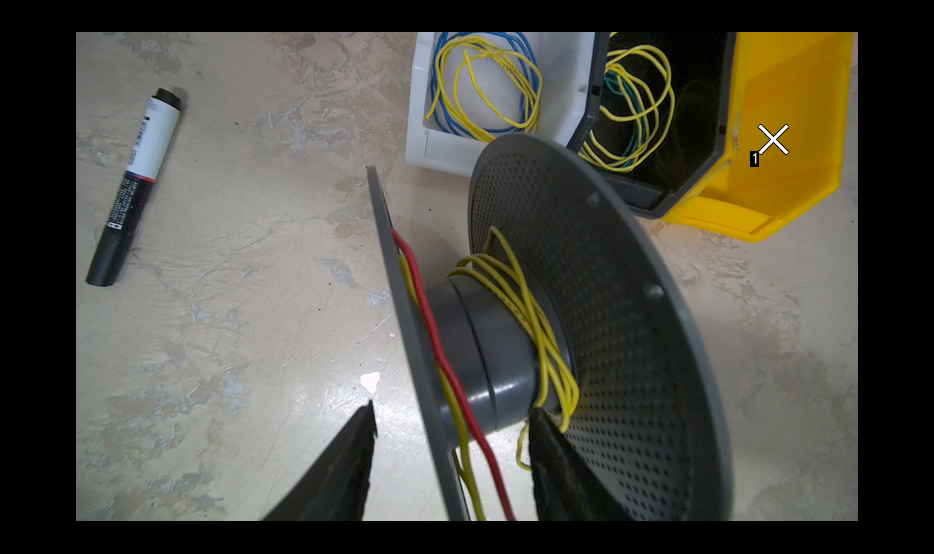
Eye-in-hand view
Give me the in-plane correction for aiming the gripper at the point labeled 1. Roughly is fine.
33 cm to the right, 7 cm up

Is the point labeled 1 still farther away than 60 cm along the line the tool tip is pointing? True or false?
false

